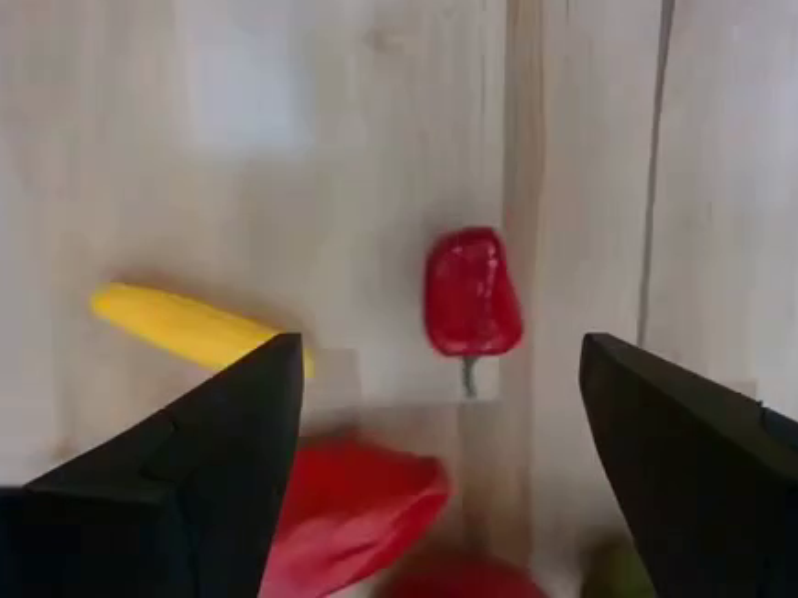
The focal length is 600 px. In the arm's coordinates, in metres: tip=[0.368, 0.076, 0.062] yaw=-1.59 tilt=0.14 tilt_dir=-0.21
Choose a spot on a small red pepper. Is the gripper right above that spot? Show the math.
Small red pepper: pixel (472, 296)
Going straight down, the gripper lands at: (434, 293)
Offset right in the image ~ 0.010 m
Offset up in the image ~ -0.001 m
Image right, in the arm's axes = (cos(yaw), sin(yaw)) = (cos(-1.59), sin(-1.59)) = (-0.019, -1.000)
Image up, in the arm's axes = (-sin(yaw), cos(yaw)) = (1.000, -0.019)
Move = offset right * image right + offset up * image up = 0.010 * (-0.019, -1.000) + (-0.001) * (1.000, -0.019) = (-0.001, -0.010) m
Target = tip + move = (0.368, 0.076) + (-0.001, -0.010) = (0.367, 0.066) m
Length of the move = sqrt((-0.001)**2 + (-0.010)**2) = 0.010 m
Lined up (within 0.02 m)? 0.010 < 0.02, so yes
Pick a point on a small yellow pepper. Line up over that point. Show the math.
Small yellow pepper: pixel (193, 327)
Going straight down, the gripper lands at: (434, 293)
Offset right in the image ~ -0.065 m
Offset up in the image ~ -0.010 m
Image right, in the arm's axes = (cos(yaw), sin(yaw)) = (cos(-1.59), sin(-1.59)) = (-0.019, -1.000)
Image up, in the arm's axes = (-sin(yaw), cos(yaw)) = (1.000, -0.019)
Move = offset right * image right + offset up * image up = -0.065 * (-0.019, -1.000) + (-0.010) * (1.000, -0.019) = (-0.009, 0.065) m
Target = tip + move = (0.368, 0.076) + (-0.009, 0.065) = (0.359, 0.141) m
Length of the move = sqrt((-0.009)**2 + 0.065**2) = 0.066 m
Lined up already (within 0.02 m)? 0.066 >= 0.02, so no
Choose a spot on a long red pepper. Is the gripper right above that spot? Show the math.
Long red pepper: pixel (351, 510)
Going straight down, the gripper lands at: (434, 293)
Offset right in the image ~ -0.022 m
Offset up in the image ~ -0.060 m
Image right, in the arm's axes = (cos(yaw), sin(yaw)) = (cos(-1.59), sin(-1.59)) = (-0.019, -1.000)
Image up, in the arm's axes = (-sin(yaw), cos(yaw)) = (1.000, -0.019)
Move = offset right * image right + offset up * image up = -0.022 * (-0.019, -1.000) + (-0.060) * (1.000, -0.019) = (-0.060, 0.023) m
Target = tip + move = (0.368, 0.076) + (-0.060, 0.023) = (0.308, 0.099) m
Length of the move = sqrt((-0.060)**2 + 0.023**2) = 0.064 m
Lined up (within 0.02 m)? 0.064 >= 0.02, so no
